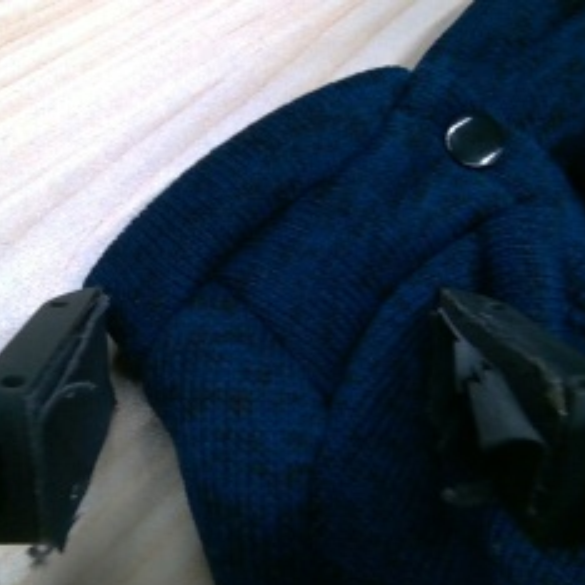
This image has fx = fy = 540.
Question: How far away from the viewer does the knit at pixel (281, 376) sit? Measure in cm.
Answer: 8.3 cm

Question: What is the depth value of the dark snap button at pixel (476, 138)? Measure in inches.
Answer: 4.0 in

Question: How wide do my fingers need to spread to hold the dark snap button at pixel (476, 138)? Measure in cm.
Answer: 1.1 cm

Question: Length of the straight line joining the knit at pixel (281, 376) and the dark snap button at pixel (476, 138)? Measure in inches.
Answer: 2.4 in

